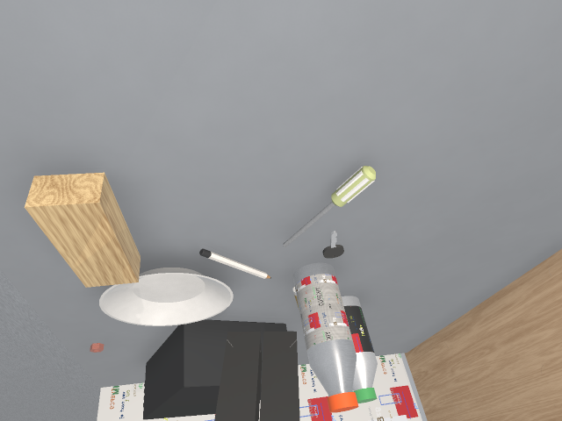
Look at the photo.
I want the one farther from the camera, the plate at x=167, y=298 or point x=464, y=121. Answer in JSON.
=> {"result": "plate at x=167, y=298"}
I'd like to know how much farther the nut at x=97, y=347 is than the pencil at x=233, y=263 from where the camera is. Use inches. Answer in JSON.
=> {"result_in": 5.4}
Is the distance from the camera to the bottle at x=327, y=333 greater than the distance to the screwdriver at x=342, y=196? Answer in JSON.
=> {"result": true}
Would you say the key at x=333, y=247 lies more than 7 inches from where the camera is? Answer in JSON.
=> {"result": true}
